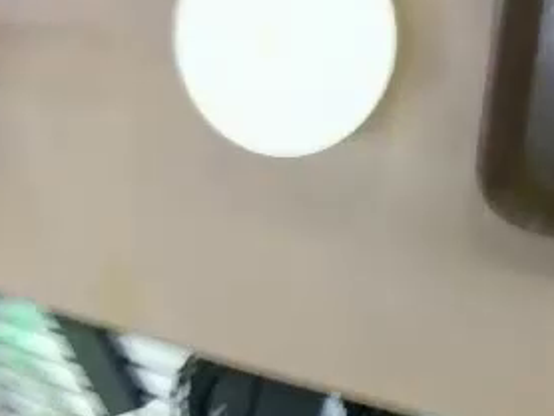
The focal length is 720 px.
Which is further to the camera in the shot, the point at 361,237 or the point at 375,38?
the point at 361,237

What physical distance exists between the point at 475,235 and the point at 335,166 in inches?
3.34

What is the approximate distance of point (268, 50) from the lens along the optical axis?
0.346 m

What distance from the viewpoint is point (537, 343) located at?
36.9cm

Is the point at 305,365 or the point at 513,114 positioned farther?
the point at 305,365

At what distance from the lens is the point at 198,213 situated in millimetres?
442

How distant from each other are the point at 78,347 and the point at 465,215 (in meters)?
0.453

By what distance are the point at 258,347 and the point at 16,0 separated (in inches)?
11.26

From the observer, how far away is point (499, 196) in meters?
0.333

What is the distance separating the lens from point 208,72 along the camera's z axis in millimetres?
357

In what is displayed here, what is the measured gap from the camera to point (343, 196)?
397 millimetres

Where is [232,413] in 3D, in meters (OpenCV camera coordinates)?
(-0.043, 0.186, 0.640)

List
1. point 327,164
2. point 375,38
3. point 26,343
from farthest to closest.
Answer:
point 26,343 → point 327,164 → point 375,38

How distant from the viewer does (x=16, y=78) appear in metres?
0.481

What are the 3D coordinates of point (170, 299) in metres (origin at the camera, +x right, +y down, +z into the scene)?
(-0.070, 0.059, 0.468)

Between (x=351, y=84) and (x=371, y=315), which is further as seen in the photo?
(x=371, y=315)

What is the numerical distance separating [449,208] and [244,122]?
0.381ft

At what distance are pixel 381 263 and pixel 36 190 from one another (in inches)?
9.97

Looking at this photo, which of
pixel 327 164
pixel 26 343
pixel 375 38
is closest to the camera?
pixel 375 38

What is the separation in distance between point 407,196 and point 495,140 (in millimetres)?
66

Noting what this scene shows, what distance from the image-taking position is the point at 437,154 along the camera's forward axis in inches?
14.51

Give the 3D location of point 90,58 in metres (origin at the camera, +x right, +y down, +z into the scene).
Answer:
(-0.121, -0.096, 0.450)

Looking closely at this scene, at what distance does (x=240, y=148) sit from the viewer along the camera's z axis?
0.418 meters
